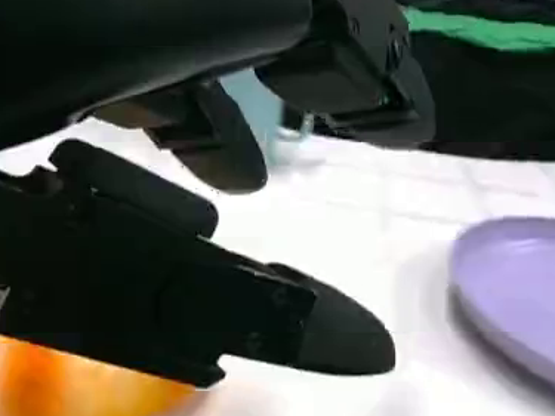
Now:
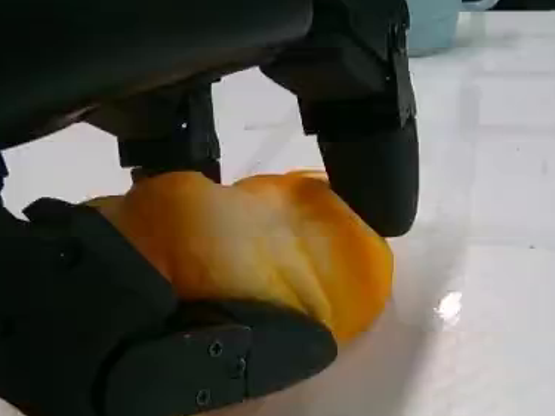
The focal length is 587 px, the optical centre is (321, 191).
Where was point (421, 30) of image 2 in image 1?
hidden
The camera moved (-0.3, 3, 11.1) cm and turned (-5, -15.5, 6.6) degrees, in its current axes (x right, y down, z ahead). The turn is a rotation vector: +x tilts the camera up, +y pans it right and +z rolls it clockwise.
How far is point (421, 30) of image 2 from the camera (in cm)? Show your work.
Match in image 1: hidden, so can't triangulate
Estimated depth ≈ 37.6 cm
